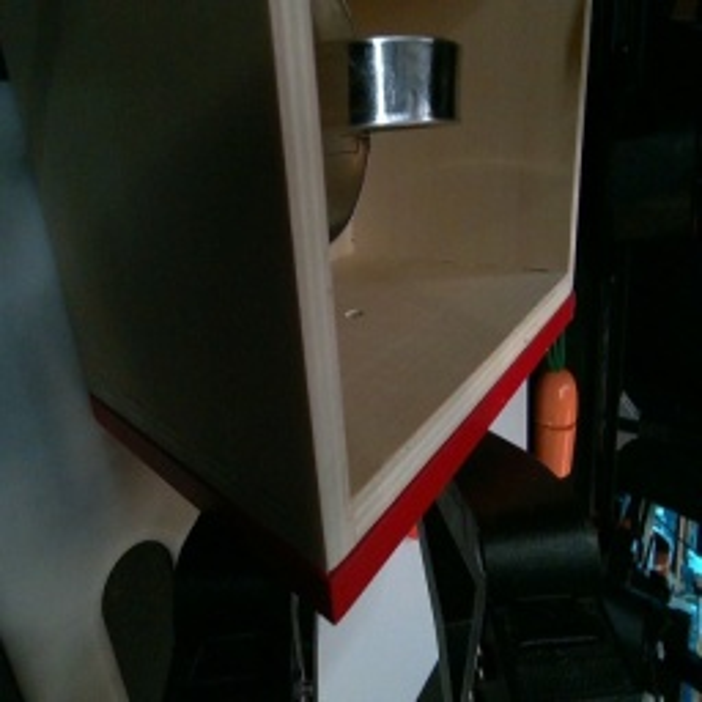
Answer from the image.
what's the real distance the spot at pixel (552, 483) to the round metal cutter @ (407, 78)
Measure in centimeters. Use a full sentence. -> A string stretched from the spot at pixel (552, 483) to the round metal cutter @ (407, 78) would measure 6.7 centimeters.
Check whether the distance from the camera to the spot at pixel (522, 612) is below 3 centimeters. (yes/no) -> No
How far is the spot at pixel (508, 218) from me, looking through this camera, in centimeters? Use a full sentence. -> In camera coordinates, the spot at pixel (508, 218) has a depth of 12.2 centimeters.
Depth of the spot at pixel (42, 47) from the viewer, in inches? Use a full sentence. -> The distance between the lens and the spot at pixel (42, 47) is 2.9 inches.
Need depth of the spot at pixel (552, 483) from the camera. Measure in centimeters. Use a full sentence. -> The distance between the lens and the spot at pixel (552, 483) is 8.2 centimeters.
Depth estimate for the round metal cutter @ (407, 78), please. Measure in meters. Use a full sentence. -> The camera is separated from the round metal cutter @ (407, 78) by 0.088 meters.
